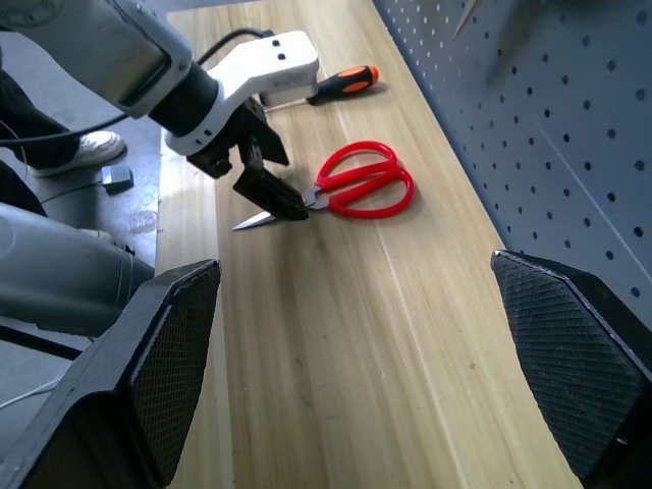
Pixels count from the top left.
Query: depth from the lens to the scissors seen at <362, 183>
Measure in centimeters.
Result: About 37.0 cm from the camera.
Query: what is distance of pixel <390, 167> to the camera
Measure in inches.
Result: Approximately 14.9 in.
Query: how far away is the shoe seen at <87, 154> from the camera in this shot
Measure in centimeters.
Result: It's 127.2 cm away.
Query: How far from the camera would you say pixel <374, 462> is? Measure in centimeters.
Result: About 24.8 cm from the camera.
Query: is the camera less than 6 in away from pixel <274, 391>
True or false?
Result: false
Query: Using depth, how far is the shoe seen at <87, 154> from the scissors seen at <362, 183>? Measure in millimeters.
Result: Close to 1219 mm.
